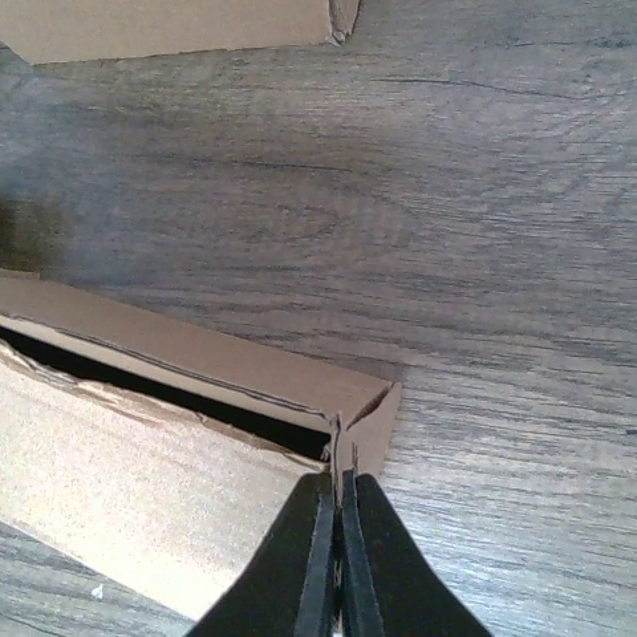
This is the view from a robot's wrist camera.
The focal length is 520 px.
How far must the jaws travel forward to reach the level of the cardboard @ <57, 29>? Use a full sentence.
The axial distance from the jaws to the cardboard @ <57, 29> is 21.8 cm.
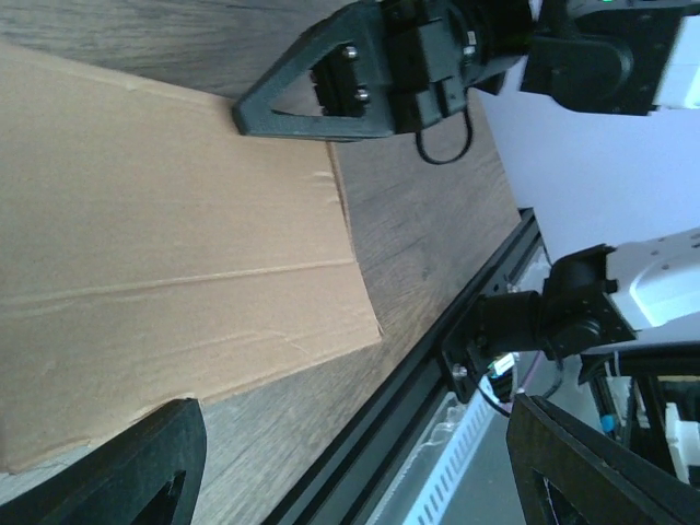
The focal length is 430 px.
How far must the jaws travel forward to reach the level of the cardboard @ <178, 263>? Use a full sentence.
The axial distance from the jaws to the cardboard @ <178, 263> is 8.9 cm.
